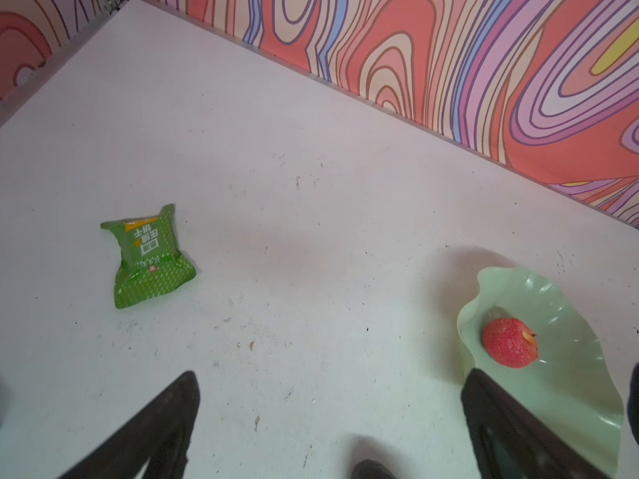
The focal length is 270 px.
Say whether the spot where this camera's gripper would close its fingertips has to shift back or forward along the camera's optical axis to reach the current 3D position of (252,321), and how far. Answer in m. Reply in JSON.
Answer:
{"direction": "forward", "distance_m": 0.191}

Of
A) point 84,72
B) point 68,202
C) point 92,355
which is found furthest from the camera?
point 84,72

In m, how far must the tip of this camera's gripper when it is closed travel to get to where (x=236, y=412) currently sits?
0.203

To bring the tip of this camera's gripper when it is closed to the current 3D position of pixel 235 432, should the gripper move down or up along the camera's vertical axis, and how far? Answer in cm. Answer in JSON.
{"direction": "down", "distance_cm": 11.3}

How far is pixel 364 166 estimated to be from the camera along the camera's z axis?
1.376ft

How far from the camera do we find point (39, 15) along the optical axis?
35.4 cm

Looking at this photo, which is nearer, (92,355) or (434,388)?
(92,355)

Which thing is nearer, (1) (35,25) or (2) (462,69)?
(1) (35,25)

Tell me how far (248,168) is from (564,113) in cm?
56.3

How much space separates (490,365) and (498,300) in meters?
0.081

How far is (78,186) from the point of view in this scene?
0.287 m

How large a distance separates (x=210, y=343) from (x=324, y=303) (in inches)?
4.91

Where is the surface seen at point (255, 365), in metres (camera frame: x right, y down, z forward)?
(-0.064, 0.117, 0.272)

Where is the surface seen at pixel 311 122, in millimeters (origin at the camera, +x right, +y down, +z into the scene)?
(-12, -172, 421)

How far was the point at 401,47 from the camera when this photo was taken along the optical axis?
1.418ft

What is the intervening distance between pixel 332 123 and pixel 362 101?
0.332ft

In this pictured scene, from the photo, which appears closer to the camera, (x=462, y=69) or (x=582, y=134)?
(x=462, y=69)

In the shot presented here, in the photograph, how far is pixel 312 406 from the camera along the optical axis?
0.273 meters

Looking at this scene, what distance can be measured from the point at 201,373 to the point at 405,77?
0.514 m

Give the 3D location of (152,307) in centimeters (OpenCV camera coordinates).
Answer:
(-16.0, 6.1, 26.5)

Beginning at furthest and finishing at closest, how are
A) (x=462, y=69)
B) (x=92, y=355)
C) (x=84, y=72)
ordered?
1. (x=462, y=69)
2. (x=84, y=72)
3. (x=92, y=355)

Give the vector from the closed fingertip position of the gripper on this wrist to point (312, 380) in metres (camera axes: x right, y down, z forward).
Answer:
(-0.009, 0.087, 0.187)

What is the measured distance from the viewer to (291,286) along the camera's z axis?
0.313 m

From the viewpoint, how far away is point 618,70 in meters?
0.398

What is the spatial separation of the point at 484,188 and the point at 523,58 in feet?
0.645

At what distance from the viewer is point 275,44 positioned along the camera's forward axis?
1.522ft

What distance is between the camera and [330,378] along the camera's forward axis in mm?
287
